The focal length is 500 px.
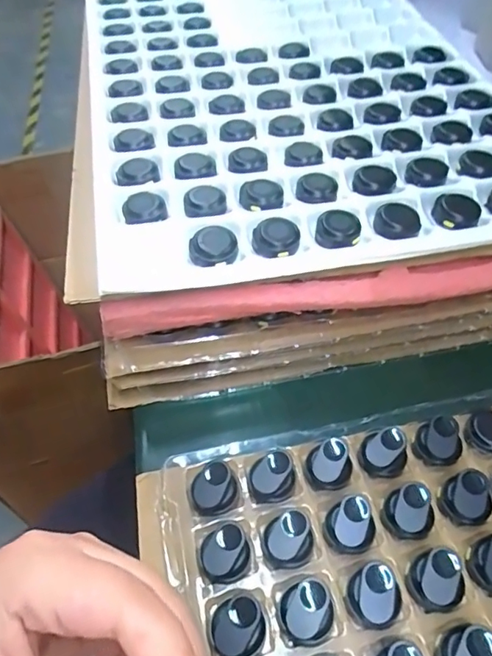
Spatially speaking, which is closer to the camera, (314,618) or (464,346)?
(314,618)

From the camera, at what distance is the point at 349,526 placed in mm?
280

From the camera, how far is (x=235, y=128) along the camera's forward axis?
40.3 cm

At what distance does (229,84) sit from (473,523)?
1.298 feet

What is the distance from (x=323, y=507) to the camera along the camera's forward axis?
0.302 meters

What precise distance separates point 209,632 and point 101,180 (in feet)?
0.948

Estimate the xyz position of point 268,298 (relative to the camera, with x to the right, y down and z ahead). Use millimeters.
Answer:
(14, -18, 319)

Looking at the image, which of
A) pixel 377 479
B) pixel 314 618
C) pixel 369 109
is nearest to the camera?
pixel 314 618

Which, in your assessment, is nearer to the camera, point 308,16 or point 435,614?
point 435,614

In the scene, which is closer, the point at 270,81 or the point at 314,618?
the point at 314,618

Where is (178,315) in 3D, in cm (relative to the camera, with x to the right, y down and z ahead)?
(-4.3, -0.7, 32.0)

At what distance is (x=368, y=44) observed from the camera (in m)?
0.495

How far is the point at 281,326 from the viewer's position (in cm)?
34.5

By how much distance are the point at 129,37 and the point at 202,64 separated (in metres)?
0.093

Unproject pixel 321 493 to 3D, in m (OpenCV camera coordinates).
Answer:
(0.045, 0.101, 0.304)

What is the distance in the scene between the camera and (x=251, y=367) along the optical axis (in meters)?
0.355

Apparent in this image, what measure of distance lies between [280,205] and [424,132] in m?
0.145

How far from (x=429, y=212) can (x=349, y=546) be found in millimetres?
220

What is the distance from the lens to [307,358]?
1.177 feet

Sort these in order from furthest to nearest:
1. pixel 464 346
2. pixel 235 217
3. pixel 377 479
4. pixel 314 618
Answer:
pixel 464 346 > pixel 235 217 > pixel 377 479 > pixel 314 618

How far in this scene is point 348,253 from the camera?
1.049ft

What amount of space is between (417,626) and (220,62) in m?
0.471

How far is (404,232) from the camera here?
33.0 cm
